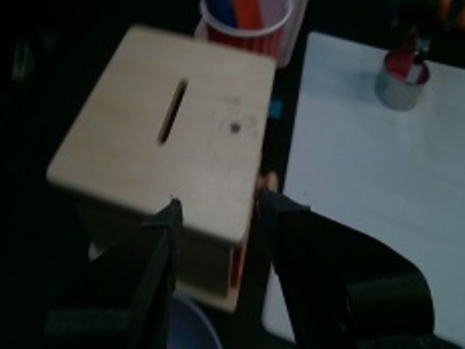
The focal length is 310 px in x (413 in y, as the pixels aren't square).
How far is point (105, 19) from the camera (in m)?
0.540
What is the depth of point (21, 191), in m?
0.369
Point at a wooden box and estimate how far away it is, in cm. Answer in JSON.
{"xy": [169, 117], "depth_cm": 27.8}
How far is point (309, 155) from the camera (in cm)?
39.7
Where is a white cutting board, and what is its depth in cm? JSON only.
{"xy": [401, 181], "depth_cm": 37.7}
